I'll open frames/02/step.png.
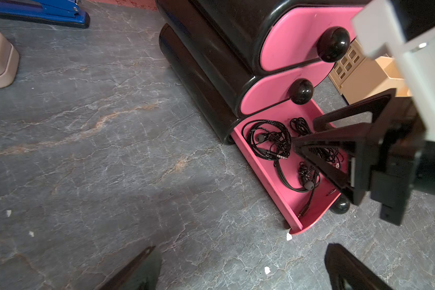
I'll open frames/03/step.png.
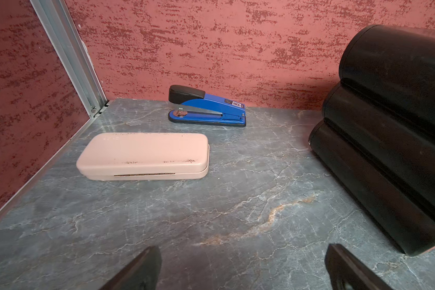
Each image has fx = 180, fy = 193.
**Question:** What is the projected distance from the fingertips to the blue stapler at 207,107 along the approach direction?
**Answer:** 27.9 centimetres

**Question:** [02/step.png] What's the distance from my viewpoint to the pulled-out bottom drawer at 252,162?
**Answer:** 23.1 centimetres

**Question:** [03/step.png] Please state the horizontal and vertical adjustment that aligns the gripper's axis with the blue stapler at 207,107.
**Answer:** left by 7.1 centimetres and up by 1.0 centimetres

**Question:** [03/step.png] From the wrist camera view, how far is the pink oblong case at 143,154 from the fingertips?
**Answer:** 20.5 centimetres

